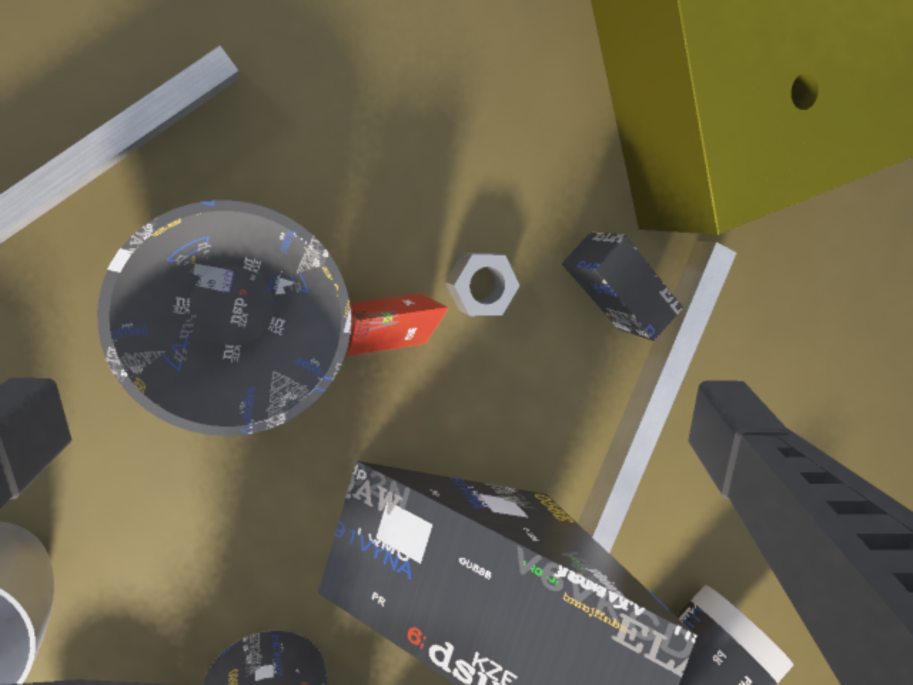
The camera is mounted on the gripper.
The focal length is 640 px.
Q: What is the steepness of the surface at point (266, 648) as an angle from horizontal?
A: 90°
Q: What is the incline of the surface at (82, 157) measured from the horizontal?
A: 0°
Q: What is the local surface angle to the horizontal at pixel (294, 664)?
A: 90°
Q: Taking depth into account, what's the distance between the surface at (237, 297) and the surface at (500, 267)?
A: 5.3 in
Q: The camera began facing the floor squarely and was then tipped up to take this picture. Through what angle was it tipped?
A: 22°
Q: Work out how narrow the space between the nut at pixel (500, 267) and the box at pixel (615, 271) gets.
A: 1.3 in
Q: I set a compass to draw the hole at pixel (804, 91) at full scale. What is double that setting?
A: 0.7 in
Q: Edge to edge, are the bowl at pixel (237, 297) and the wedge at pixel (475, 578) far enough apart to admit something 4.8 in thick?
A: no
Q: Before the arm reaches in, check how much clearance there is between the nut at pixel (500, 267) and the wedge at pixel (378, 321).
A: 0.6 in
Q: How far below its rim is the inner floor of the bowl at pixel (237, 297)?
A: 1.8 in
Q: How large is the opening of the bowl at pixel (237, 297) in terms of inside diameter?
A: 3.6 in
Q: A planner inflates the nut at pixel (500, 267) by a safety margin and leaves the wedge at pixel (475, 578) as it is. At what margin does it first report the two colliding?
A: 3.7 in
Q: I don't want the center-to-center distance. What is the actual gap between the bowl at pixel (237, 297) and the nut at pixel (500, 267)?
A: 2.6 in
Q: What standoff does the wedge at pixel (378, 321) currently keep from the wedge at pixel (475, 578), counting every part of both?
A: 2.3 in
